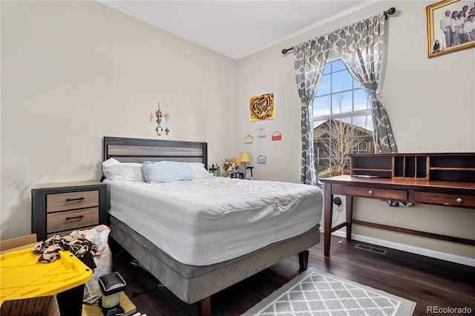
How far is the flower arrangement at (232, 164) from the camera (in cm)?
412.1
